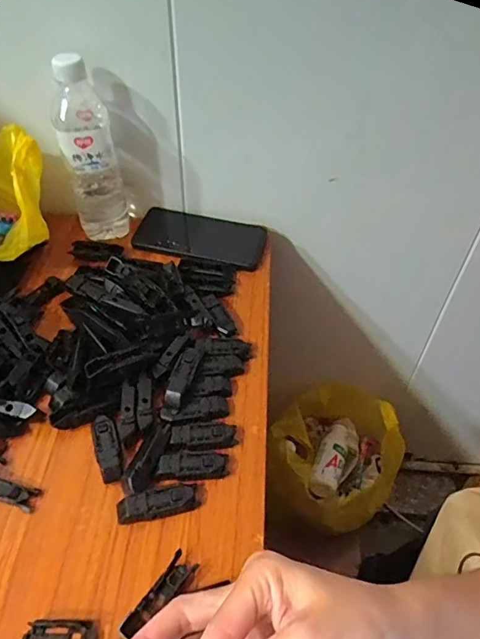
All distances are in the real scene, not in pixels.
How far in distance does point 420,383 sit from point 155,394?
60.3 centimetres

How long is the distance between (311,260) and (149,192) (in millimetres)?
252

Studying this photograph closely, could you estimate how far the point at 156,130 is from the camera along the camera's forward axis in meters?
0.595

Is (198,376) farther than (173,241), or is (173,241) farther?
(173,241)

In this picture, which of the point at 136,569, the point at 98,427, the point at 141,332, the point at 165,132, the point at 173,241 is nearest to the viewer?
the point at 136,569

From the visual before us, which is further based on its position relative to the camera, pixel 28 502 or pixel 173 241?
pixel 173 241

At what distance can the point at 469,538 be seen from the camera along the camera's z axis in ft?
2.204

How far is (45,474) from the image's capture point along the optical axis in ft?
1.394

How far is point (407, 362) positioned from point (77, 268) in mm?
581

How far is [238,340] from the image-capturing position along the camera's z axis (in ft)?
1.678

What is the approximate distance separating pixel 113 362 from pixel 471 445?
0.864 m

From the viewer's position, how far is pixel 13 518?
0.399 m

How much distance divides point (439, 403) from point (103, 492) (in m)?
0.730

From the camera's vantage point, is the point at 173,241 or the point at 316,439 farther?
the point at 316,439

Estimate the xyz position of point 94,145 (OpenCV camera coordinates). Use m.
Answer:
(-0.163, -0.195, 0.543)

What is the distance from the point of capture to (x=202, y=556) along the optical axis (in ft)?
1.245

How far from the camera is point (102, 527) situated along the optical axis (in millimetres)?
395

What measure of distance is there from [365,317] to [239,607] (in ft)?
2.043

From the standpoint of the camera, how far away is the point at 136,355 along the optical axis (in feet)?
1.538

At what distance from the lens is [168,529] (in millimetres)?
393

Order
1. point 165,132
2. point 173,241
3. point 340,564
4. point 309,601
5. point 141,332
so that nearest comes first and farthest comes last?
point 309,601 → point 141,332 → point 165,132 → point 173,241 → point 340,564

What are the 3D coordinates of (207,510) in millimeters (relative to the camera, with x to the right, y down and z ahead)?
(-27, 161, 405)

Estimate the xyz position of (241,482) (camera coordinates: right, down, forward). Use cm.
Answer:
(0.1, 14.3, 42.3)
